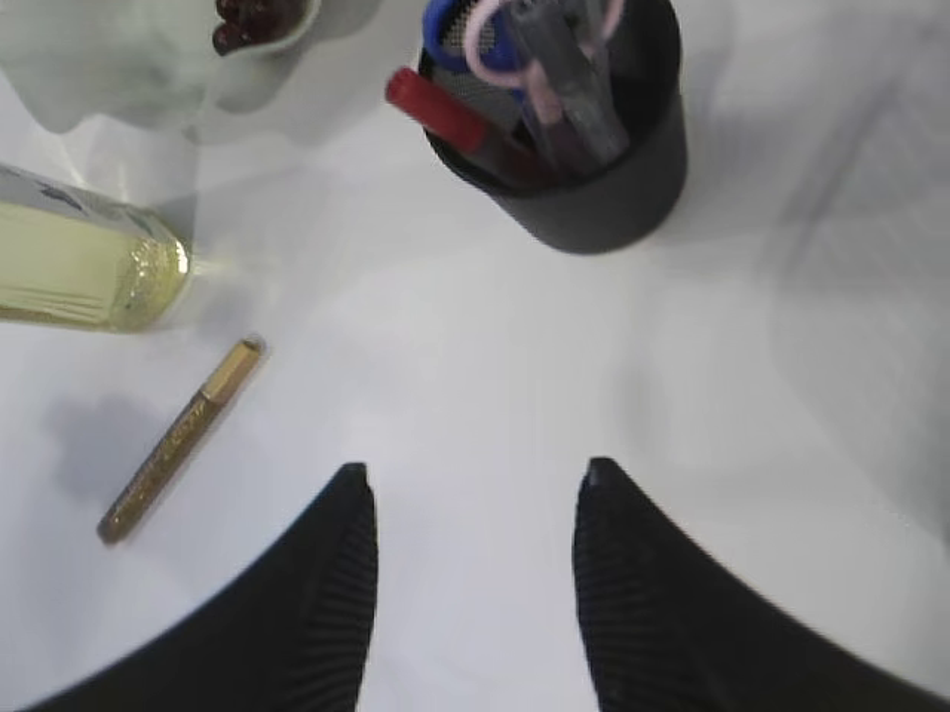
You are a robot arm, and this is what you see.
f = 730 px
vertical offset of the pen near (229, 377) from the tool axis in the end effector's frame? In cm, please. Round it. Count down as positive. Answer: +10
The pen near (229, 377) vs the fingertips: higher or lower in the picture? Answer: higher
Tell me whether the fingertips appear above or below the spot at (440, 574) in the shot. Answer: above
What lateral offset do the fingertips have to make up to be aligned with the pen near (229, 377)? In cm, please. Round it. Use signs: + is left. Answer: +11
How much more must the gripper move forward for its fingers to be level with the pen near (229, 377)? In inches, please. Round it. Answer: 9
